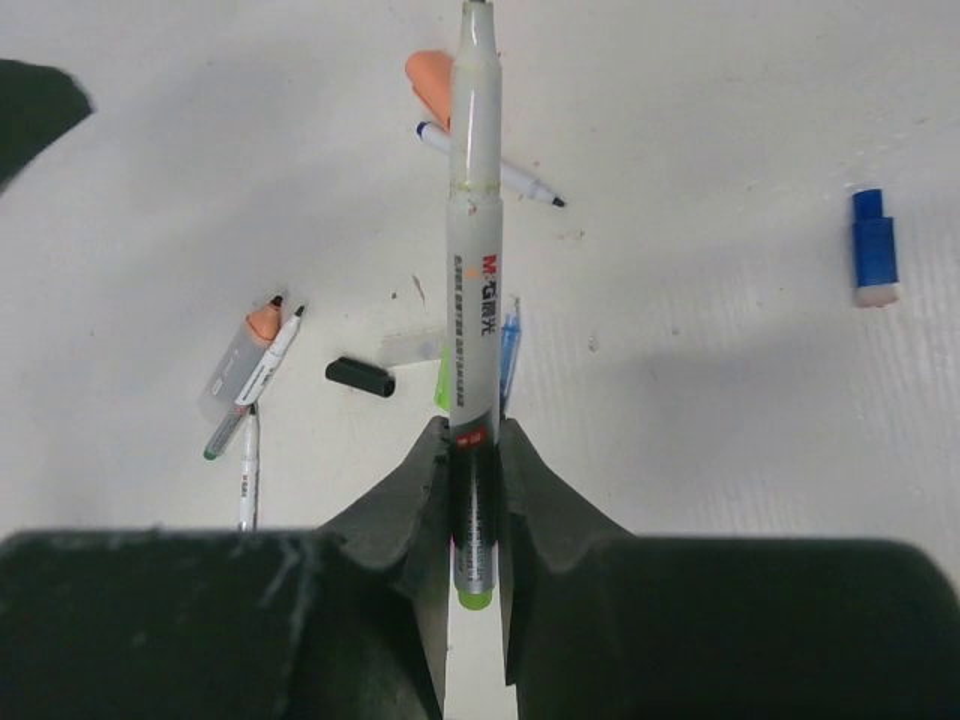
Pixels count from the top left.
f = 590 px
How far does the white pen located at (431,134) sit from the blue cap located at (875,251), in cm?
19.5
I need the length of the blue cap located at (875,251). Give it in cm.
3.2
